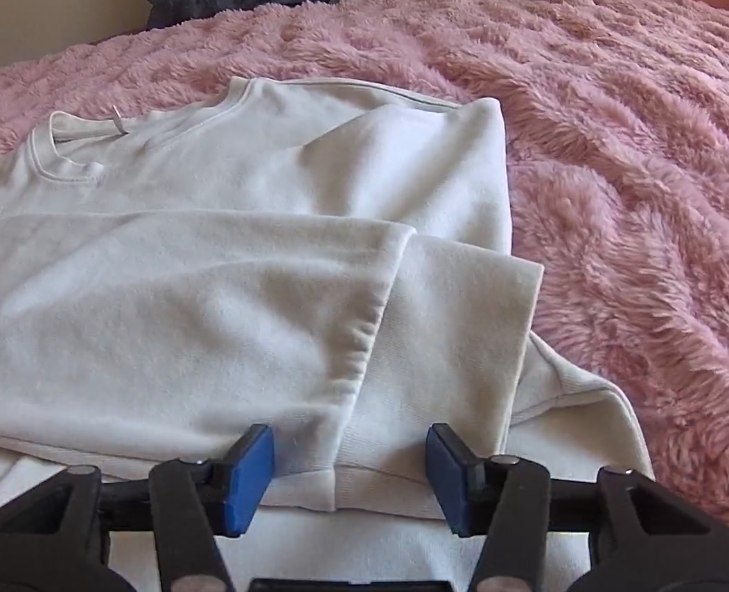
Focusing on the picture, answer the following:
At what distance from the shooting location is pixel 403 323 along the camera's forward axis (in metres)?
0.165

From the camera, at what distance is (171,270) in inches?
7.52

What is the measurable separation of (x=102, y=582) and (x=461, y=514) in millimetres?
67

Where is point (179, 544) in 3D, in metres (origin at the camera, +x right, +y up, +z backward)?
(-0.026, -0.035, -0.063)

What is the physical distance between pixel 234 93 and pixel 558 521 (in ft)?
1.137

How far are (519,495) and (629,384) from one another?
0.104m

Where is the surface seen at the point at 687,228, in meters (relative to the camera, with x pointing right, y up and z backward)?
(0.145, 0.032, -0.198)

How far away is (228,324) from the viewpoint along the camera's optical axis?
0.170 m

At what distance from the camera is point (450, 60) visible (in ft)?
1.210

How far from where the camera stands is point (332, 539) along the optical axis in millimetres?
132

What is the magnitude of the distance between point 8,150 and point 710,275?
1.781 ft

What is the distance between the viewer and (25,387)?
16.0 centimetres

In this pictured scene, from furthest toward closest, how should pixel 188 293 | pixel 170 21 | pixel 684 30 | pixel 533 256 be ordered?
pixel 170 21, pixel 684 30, pixel 533 256, pixel 188 293

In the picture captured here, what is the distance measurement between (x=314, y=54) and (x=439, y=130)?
17.4cm

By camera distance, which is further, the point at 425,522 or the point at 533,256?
the point at 533,256

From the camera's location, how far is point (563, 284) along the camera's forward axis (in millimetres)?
195

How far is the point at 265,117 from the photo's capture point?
1.011 ft

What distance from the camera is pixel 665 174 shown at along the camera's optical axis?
0.747ft

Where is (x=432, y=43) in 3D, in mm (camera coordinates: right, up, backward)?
(62, 231, -428)

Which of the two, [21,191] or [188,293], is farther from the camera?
[21,191]

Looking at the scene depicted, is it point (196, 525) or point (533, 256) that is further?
point (533, 256)

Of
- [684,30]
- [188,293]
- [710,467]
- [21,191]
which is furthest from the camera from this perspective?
[684,30]

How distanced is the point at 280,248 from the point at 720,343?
0.565 feet
